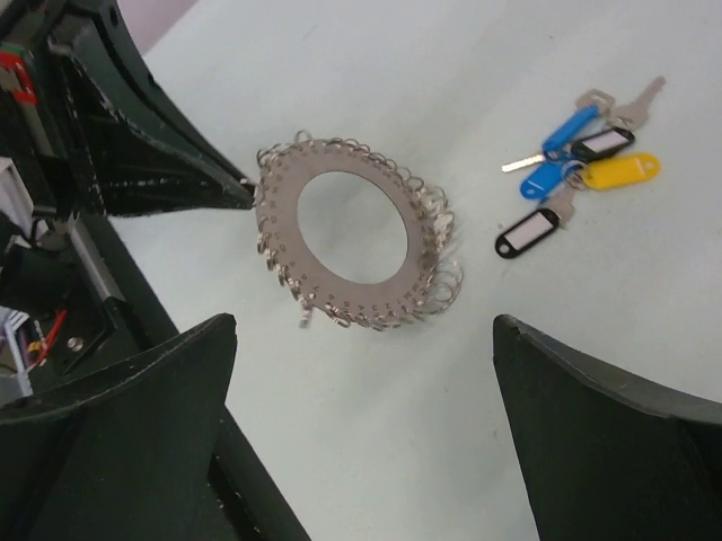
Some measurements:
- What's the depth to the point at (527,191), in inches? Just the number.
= 12.7
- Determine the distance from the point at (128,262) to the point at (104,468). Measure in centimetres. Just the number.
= 45.4
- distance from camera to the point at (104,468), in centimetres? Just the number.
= 7.5
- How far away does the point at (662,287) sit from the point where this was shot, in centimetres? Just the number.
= 26.8
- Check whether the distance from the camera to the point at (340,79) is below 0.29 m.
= no
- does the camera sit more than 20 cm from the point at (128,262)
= yes
